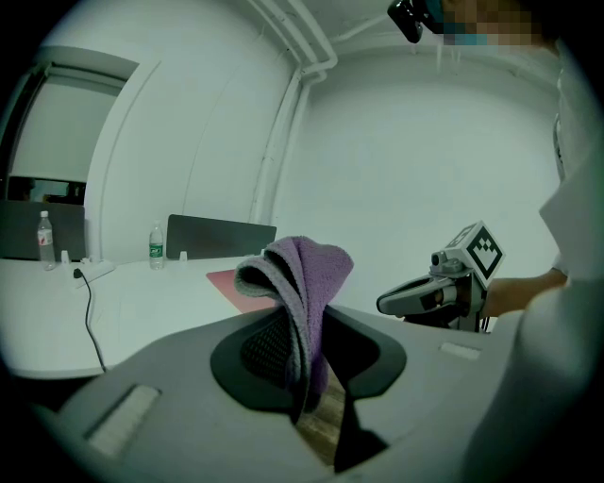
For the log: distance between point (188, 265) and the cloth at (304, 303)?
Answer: ~0.833 m
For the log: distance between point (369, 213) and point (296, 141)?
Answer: ~1.023 m
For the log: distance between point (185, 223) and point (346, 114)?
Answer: ~1.644 m
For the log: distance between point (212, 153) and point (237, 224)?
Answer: ~0.505 m
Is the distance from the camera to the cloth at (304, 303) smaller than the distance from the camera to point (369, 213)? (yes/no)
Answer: yes
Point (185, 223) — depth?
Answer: ~0.633 m
